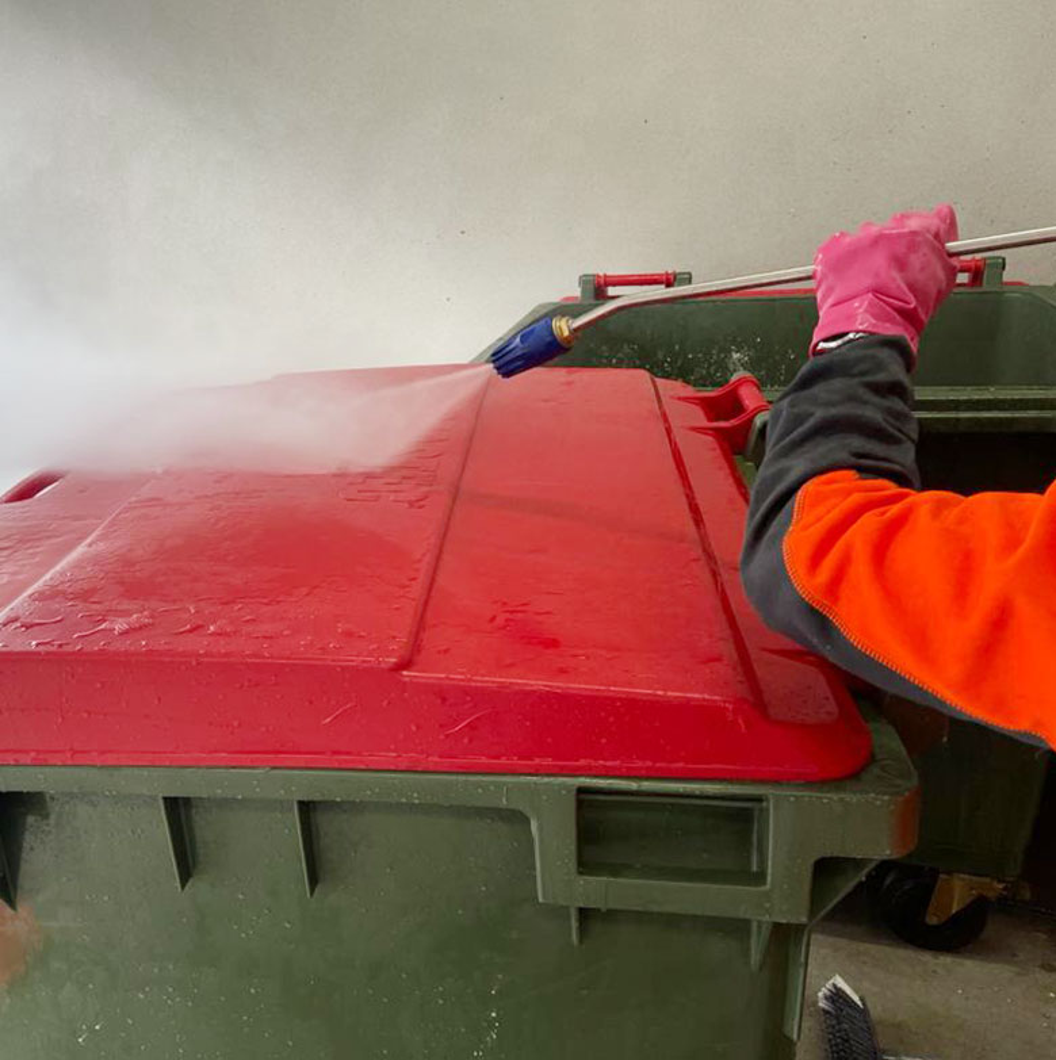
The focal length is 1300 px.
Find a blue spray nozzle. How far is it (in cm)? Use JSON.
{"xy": [532, 345], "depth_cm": 125.7}
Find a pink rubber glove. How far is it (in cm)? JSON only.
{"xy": [884, 276], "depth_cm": 107.4}
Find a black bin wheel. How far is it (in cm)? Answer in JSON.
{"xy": [913, 904], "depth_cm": 157.1}
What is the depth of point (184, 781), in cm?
93.2
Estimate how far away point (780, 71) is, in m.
2.12
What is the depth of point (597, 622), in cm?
96.1
